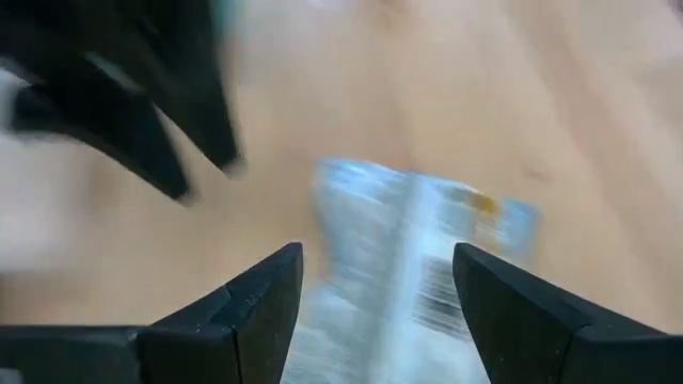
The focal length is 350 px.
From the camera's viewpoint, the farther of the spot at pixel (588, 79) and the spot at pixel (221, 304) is the spot at pixel (588, 79).
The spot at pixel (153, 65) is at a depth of 13.8 centimetres.
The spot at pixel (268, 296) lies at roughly 7.4 centimetres from the camera.
